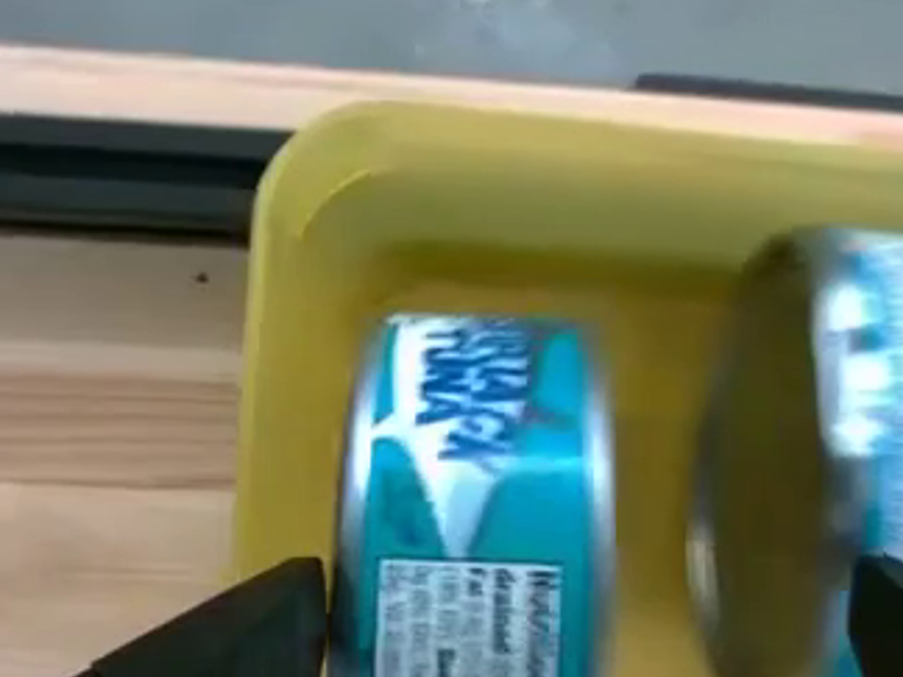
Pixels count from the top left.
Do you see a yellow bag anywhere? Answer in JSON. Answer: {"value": false}
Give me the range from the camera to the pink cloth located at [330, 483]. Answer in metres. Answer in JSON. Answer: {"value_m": null}
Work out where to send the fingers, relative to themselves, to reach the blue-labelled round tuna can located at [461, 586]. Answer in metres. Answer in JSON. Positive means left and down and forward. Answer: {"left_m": 0.016, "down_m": -0.001, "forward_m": 0.000}
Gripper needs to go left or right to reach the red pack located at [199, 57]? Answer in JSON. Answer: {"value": null}
